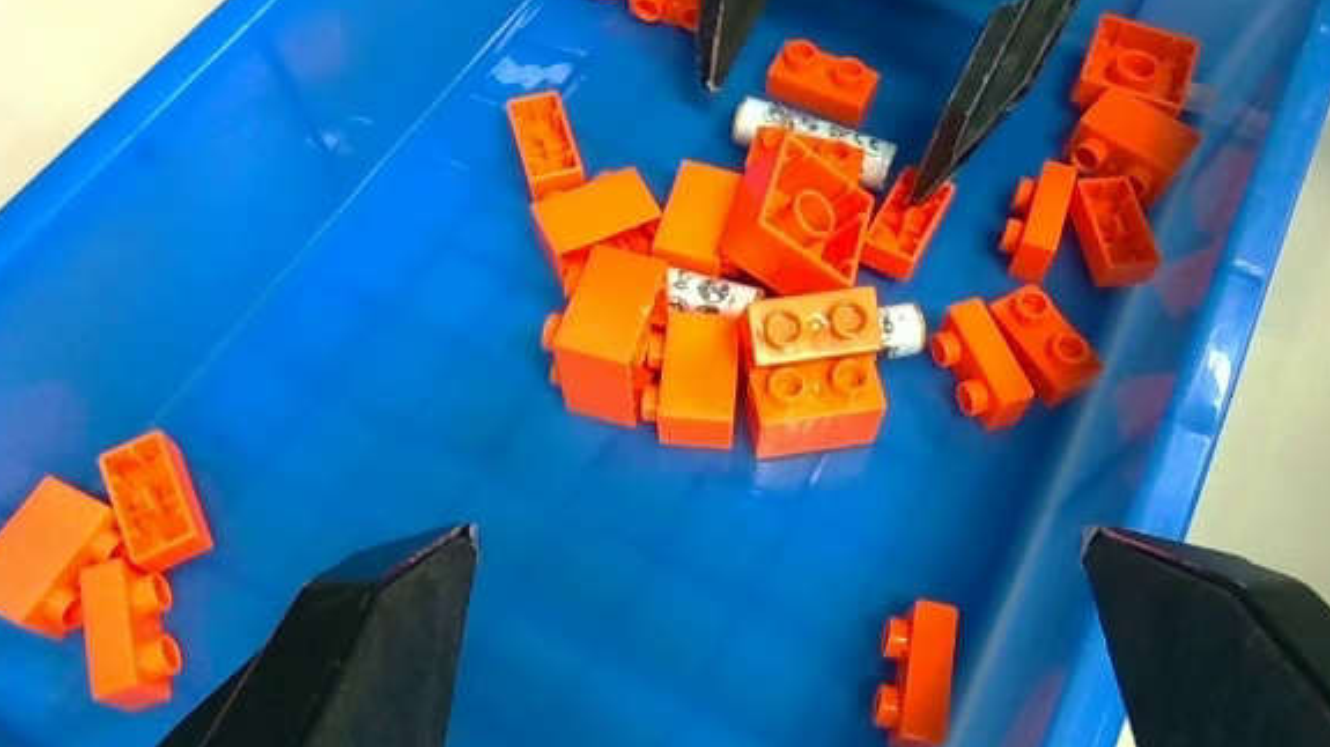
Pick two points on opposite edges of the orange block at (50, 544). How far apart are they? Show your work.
Actual span ≈ 3.0 cm
Edge pixels: (11, 622), (79, 490)
Span in the image = √((79 − 11)² + (622 − 490)²) = 148 px
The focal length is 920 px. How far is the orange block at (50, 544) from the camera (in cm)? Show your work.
Distance from the camera = focal length × actual span / span in the image = 920 × 3.0 / 148 = 18.6 cm
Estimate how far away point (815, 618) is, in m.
0.21
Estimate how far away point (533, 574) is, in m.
0.21
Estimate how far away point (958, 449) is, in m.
0.23
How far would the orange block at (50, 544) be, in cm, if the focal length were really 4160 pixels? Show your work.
Distance from the camera = focal length × actual span / span in the image = 4160 × 3.0 / 148 = 84.3 cm
